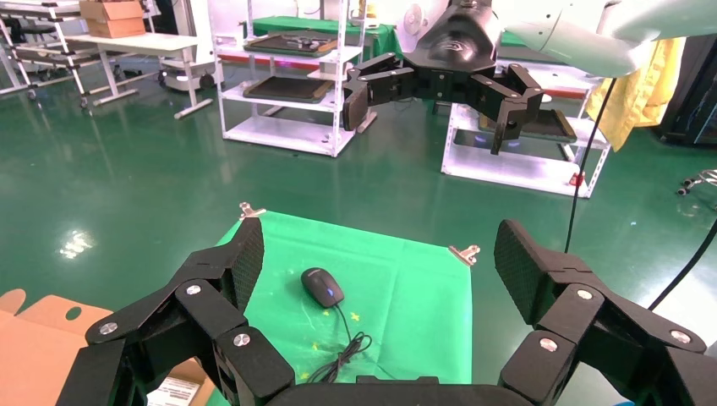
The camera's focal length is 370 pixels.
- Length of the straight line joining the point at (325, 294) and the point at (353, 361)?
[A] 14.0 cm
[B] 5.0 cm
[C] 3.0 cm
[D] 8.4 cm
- A
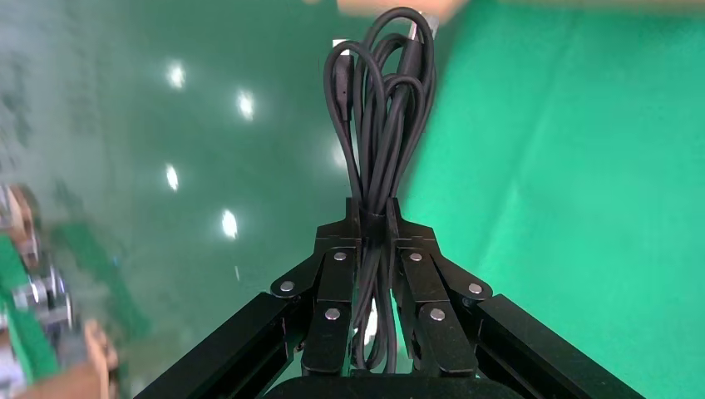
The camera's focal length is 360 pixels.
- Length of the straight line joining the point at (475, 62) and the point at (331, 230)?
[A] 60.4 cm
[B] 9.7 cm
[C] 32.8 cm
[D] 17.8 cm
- C
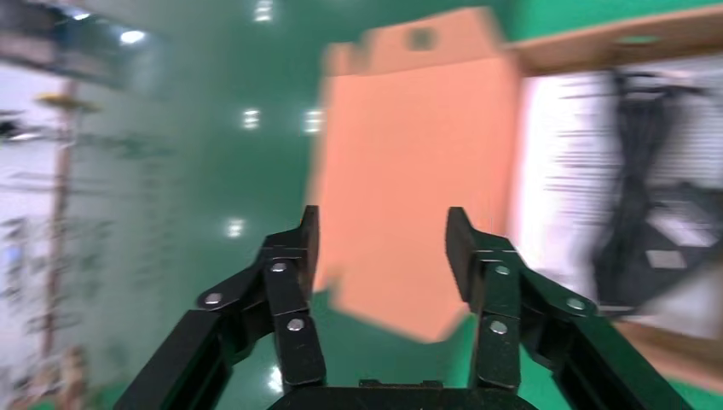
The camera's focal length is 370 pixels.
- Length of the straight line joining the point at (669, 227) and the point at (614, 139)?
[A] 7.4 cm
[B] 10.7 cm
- A
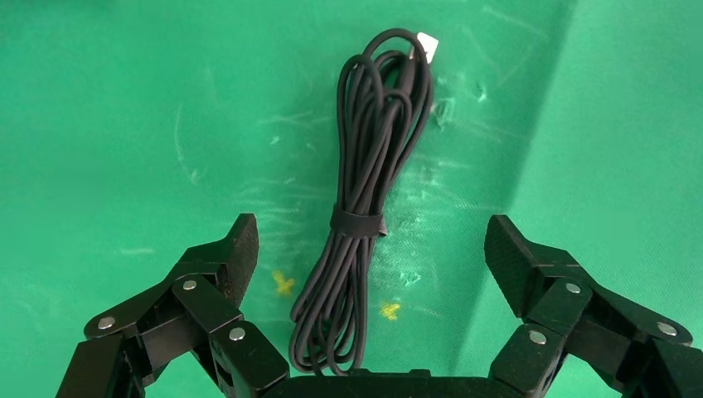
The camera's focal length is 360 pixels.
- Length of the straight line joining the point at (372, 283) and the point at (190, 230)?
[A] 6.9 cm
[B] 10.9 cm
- B
